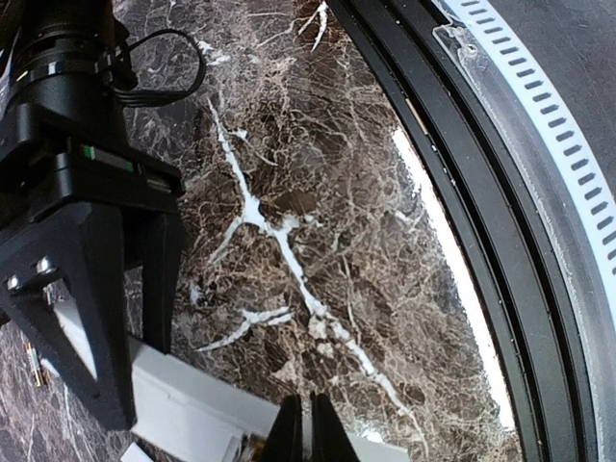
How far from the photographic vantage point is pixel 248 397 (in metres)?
0.10

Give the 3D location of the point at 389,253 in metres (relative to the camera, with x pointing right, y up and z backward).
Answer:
(0.052, -0.012, -0.189)

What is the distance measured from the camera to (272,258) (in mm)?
204

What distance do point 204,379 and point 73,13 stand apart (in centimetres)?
16.1

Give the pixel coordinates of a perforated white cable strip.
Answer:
[568,144]

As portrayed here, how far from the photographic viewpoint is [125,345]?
0.09 meters

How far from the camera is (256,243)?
20.8cm

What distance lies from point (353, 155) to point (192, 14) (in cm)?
22.0

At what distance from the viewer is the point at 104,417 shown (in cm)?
8.9

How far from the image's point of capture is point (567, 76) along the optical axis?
0.570 feet

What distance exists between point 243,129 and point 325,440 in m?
0.20

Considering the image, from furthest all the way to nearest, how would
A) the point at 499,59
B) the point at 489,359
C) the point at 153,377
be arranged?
the point at 499,59 → the point at 489,359 → the point at 153,377

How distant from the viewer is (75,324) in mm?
101

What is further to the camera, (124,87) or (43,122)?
(124,87)

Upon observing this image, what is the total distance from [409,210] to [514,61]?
0.15m

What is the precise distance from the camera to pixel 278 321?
197 millimetres

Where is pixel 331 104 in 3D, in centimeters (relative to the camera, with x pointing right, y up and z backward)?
(2.1, 8.7, -21.2)

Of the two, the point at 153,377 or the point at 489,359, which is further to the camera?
the point at 489,359
